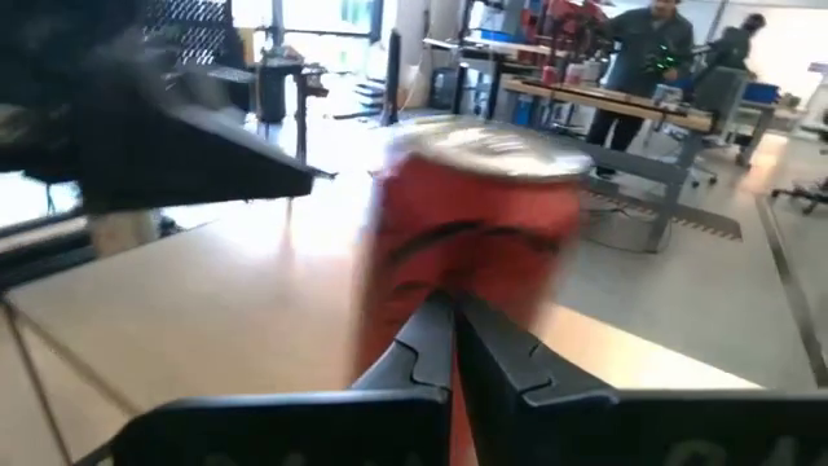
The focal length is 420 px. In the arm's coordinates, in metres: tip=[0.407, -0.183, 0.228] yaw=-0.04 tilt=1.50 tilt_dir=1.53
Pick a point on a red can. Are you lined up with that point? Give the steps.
Red can: pixel (472, 246)
Where the gripper would land if lowered vertically: (463, 304)
Offset right in the picture ~ 0.000 m
Offset up in the picture ~ -0.001 m
Picture right, in the arm's axes = (cos(yaw), sin(yaw)) = (cos(-0.04), sin(-0.04)) = (0.999, -0.040)
Picture up, in the arm's axes = (-sin(yaw), cos(yaw)) = (0.040, 0.999)
Move = offset right * picture right + offset up * picture up = 0.000 * (0.999, -0.040) + (-0.001) * (0.040, 0.999) = (0.000, -0.001) m
Goal = tip + move = (0.407, -0.183) + (0.000, -0.001) = (0.407, -0.184) m
Distance to move = sqrt(0.000**2 + (-0.001)**2) = 0.001 m
Lined up (within 0.02 m)? 0.001 < 0.02, so yes
